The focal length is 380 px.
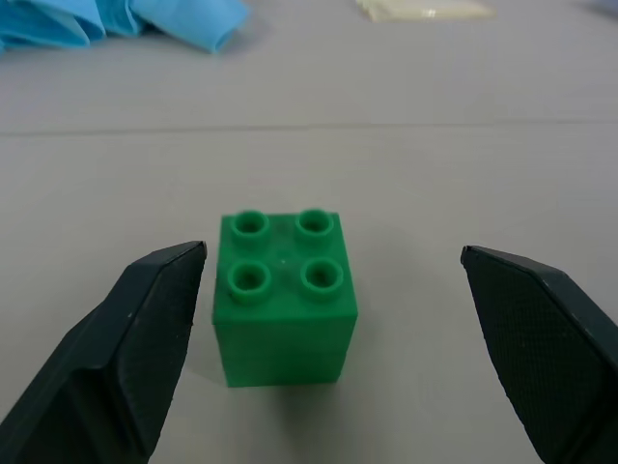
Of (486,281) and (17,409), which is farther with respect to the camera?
(486,281)

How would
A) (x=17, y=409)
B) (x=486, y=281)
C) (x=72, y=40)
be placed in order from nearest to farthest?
1. (x=17, y=409)
2. (x=486, y=281)
3. (x=72, y=40)

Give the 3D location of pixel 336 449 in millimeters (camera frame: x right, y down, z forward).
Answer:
(7, 57, 100)

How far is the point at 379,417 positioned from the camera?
0.105m

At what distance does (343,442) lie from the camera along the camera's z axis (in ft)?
0.333

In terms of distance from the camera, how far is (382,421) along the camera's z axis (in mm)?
104

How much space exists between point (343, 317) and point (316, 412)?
0.122 feet

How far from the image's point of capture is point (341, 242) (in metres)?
0.103

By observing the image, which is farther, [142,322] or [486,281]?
[486,281]

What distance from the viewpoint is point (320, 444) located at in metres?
0.101

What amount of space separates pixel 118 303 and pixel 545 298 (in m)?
0.075

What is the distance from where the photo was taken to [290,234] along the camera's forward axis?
105 mm

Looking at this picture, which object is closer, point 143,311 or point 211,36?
point 143,311

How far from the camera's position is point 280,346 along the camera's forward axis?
9.6 cm

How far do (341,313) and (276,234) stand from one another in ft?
0.096

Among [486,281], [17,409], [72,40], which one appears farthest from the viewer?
[72,40]

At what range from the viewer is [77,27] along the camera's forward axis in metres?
0.260

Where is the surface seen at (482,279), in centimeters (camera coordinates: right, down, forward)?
(4.2, 1.1, 9.2)

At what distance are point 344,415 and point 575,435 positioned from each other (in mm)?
59

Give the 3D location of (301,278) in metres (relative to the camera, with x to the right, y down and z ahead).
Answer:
(-0.002, 0.011, 0.089)

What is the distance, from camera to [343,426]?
0.104 meters

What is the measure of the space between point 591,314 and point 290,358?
0.068 metres
